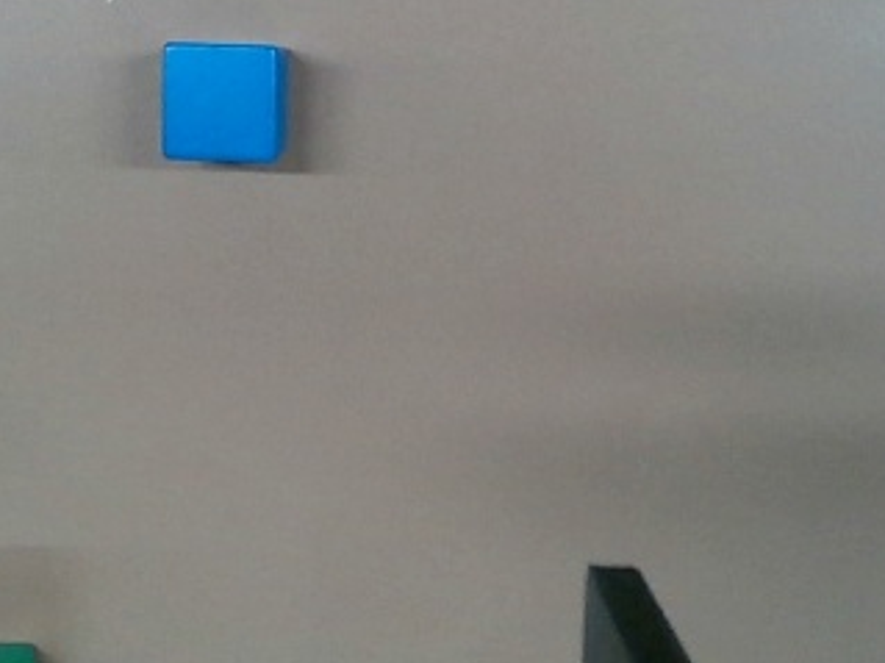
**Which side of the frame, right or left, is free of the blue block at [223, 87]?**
right

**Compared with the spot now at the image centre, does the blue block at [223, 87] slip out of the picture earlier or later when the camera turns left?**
later

